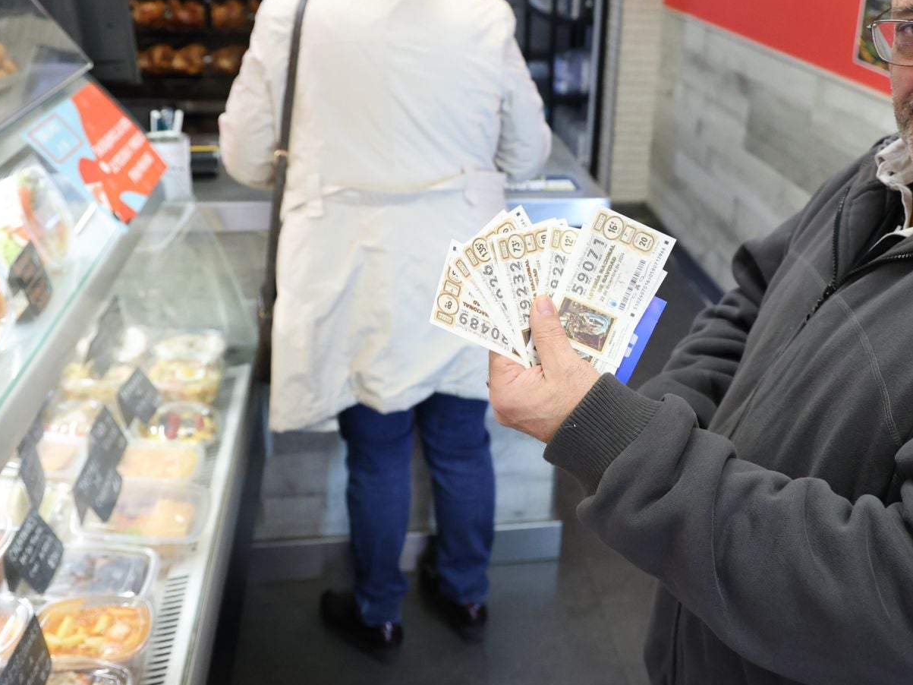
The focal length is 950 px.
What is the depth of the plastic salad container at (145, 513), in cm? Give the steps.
Edge pixels: (86, 514), (197, 541)
Real size ≈ 27.7 cm
Size in pixels = √((197 − 86)² + (541 − 514)²) = 114 px
Depth = focal length × real size ÷ size in pixels = 950 × 27.7 ÷ 114 = 230.8 cm
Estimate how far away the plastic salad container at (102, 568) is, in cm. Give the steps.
Edge pixels: (56, 571), (159, 572)
Real size ≈ 22.7 cm
Size in pixels = √((159 − 56)² + (572 − 571)²) = 103 px
Depth = focal length × real size ÷ size in pixels = 950 × 22.7 ÷ 103 = 209.4 cm
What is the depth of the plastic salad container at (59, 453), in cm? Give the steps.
Edge pixels: (61, 432), (61, 481)
Real size ≈ 11.2 cm
Size in pixels = 481 − 432 = 49 px
Depth = focal length × real size ÷ size in pixels = 950 × 11.2 ÷ 49 = 217.1 cm
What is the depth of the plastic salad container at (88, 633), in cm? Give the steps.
Edge pixels: (42, 629), (150, 629)
Real size ≈ 22.1 cm
Size in pixels = 150 − 42 = 108 px
Depth = focal length × real size ÷ size in pixels = 950 × 22.1 ÷ 108 = 194.4 cm
